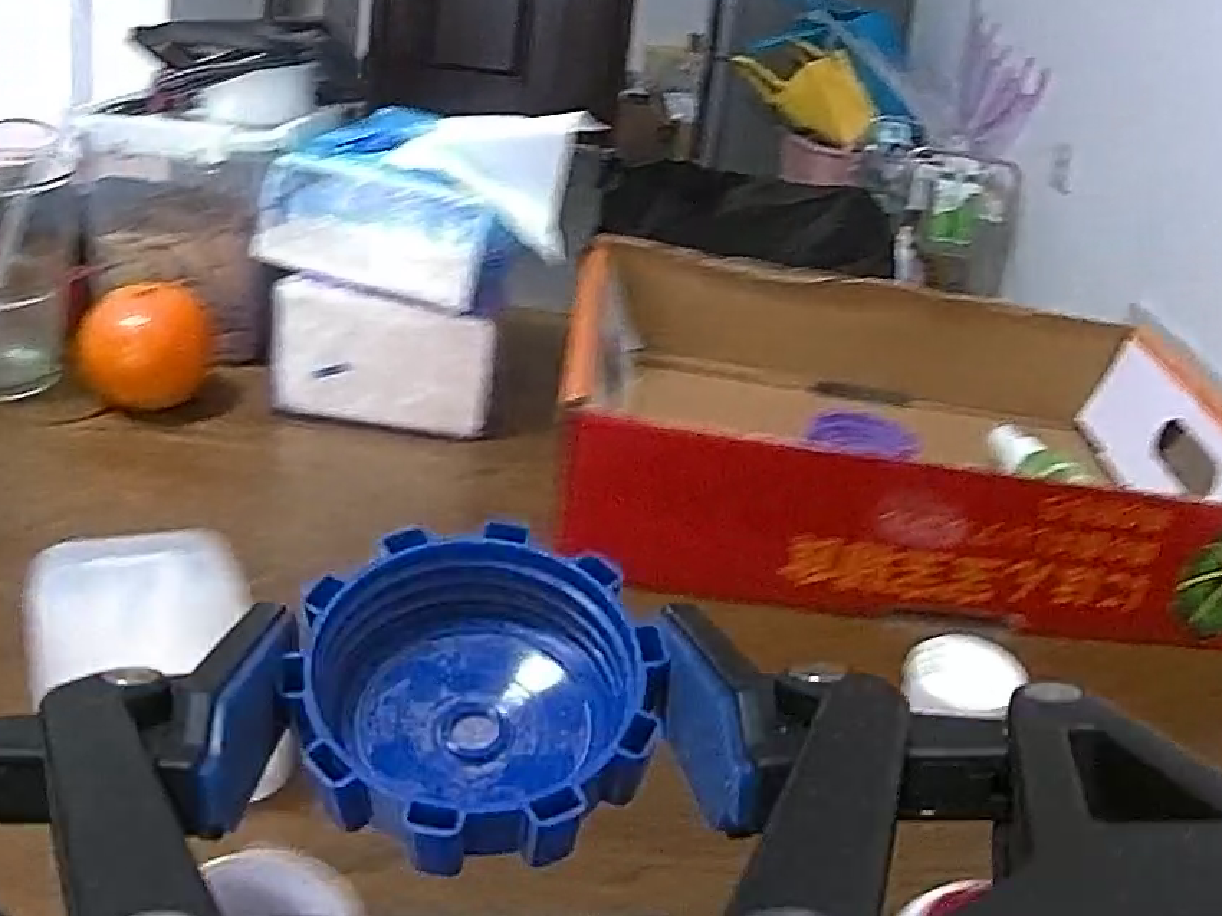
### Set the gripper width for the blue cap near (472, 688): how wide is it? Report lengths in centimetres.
About 4.8 centimetres

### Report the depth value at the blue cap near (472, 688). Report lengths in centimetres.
About 14.8 centimetres

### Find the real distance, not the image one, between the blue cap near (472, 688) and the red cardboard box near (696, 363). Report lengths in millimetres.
About 464 millimetres

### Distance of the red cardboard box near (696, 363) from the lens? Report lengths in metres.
About 0.593 metres

